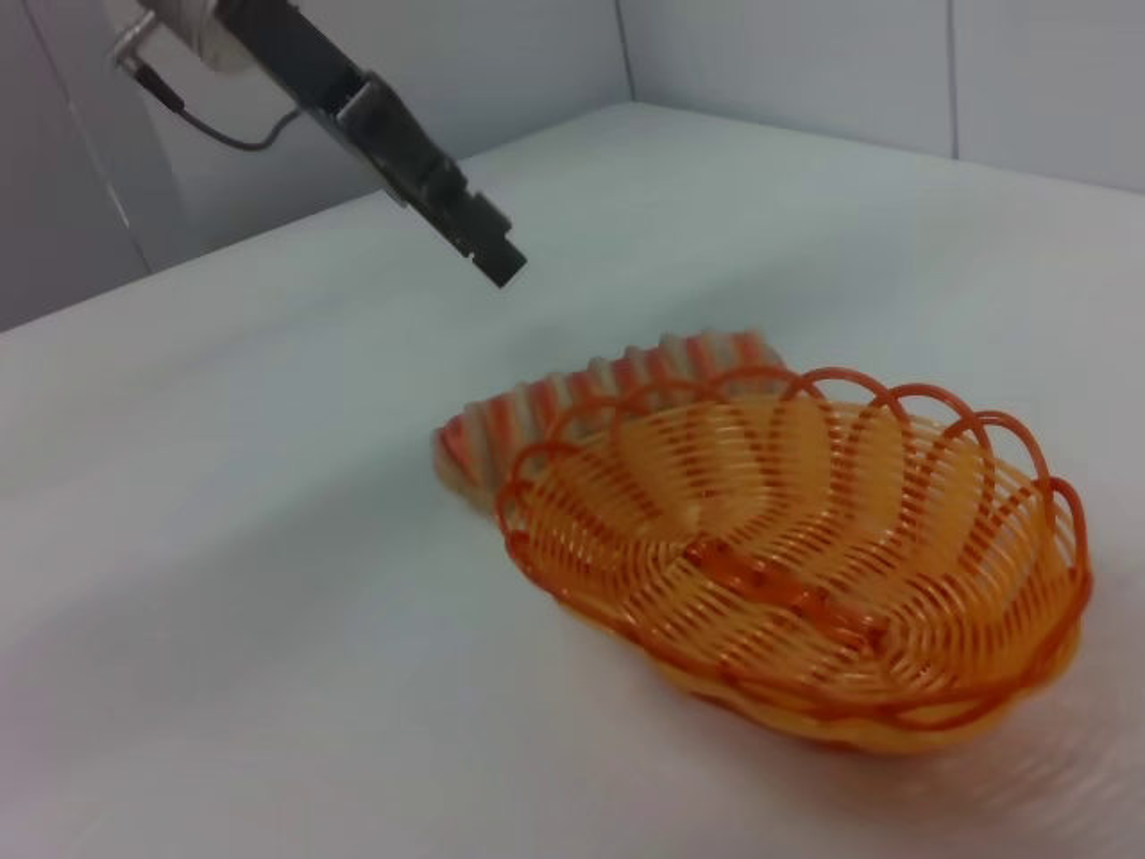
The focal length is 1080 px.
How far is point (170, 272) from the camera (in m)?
0.858
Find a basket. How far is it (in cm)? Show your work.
Location: (836, 571)
Edges: (504, 485), (1085, 607)
Apparent size = √((1085 − 504)² + (607 − 485)²) = 594 px
Actual size ≈ 18.6 cm
Distance = focal length × actual size ÷ apparent size = 1080 × 18.6 ÷ 594 = 33.8 cm
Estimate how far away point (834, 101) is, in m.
0.756
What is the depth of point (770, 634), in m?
0.331
